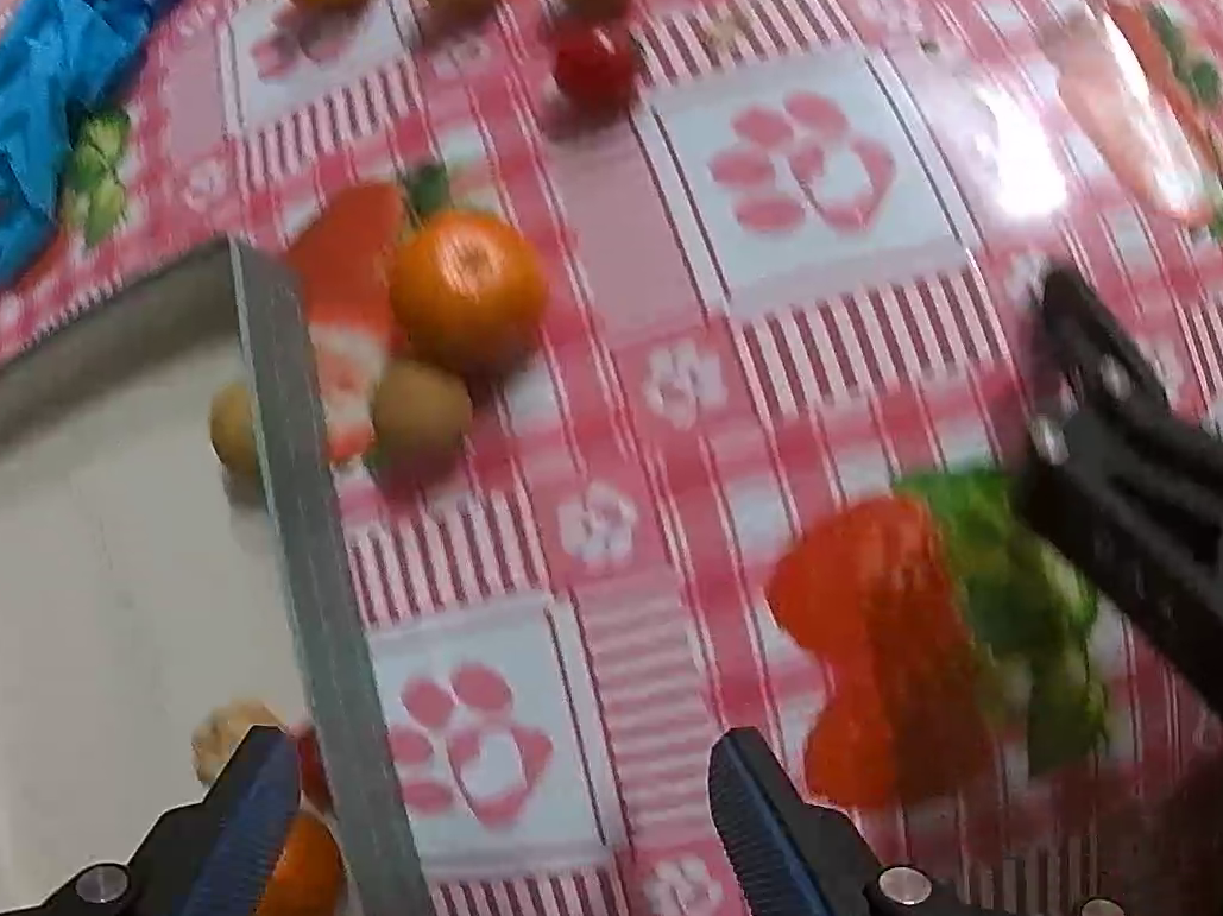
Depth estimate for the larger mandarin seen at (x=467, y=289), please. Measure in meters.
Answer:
0.155 meters or so.
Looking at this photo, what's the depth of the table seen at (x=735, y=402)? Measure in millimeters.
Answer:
Around 165 millimeters.
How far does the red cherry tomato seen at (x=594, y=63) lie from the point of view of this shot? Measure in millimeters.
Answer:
Estimated at 157 millimeters.
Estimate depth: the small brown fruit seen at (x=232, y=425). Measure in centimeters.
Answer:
About 17.9 centimeters.
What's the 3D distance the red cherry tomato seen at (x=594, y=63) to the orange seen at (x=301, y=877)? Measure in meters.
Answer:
About 0.222 meters, straight-line.
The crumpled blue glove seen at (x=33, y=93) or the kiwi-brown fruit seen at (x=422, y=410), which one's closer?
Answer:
It looks like the kiwi-brown fruit is nearer.
